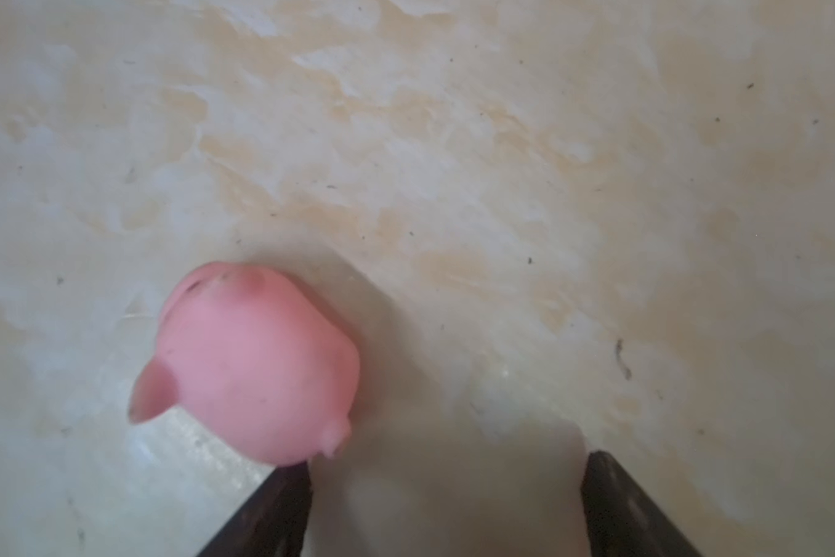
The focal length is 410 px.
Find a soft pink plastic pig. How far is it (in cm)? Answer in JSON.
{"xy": [253, 362], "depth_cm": 8.2}
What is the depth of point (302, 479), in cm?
9.1
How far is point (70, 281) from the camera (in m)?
0.106
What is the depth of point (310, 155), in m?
0.111
